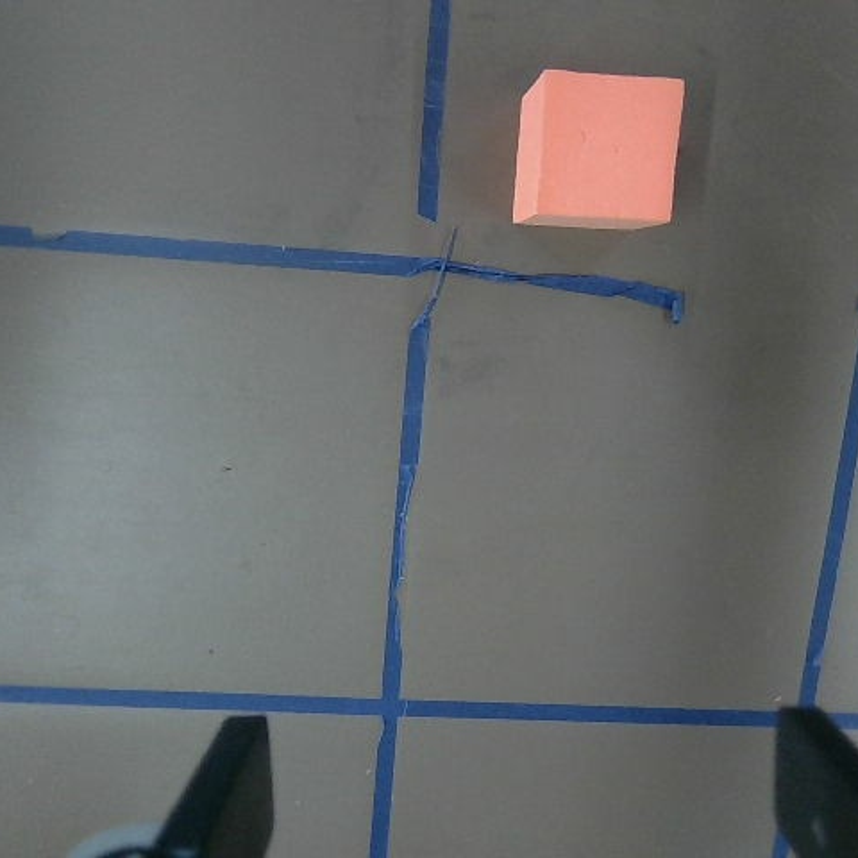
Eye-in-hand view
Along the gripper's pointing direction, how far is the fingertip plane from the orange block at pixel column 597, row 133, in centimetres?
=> 21.2 centimetres
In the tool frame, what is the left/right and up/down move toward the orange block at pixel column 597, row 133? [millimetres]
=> 47 millimetres to the right and 164 millimetres up
